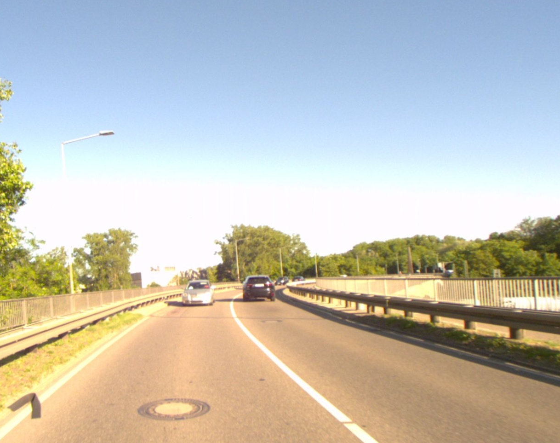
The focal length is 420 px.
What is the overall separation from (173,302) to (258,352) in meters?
19.3

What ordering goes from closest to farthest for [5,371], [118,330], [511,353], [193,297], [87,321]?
[5,371] → [511,353] → [87,321] → [118,330] → [193,297]

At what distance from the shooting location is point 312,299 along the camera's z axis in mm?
24098

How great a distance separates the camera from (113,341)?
10296mm

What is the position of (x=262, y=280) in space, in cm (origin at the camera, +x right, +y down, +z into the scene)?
(-119, 340, 2425)

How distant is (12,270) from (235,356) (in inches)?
695

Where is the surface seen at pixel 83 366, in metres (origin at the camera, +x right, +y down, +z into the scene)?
(-3.74, 2.76, 7.15)

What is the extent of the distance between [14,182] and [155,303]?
14.8 m

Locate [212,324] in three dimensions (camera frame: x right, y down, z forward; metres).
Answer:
(-2.34, 3.50, 13.95)

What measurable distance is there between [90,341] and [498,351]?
8620mm

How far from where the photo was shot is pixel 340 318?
51.4ft

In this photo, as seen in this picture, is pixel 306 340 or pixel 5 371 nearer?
pixel 5 371

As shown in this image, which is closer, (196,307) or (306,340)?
(306,340)

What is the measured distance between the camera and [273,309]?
63.2 feet

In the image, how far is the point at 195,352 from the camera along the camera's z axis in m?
8.60

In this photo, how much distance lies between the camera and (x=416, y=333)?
36.4ft

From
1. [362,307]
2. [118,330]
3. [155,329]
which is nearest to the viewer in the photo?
[118,330]

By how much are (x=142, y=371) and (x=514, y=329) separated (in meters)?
6.69

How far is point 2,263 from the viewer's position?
1909cm

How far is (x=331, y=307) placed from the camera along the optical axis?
19.1m

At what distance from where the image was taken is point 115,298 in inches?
966

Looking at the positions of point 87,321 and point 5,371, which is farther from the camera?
point 87,321

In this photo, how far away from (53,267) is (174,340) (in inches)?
448
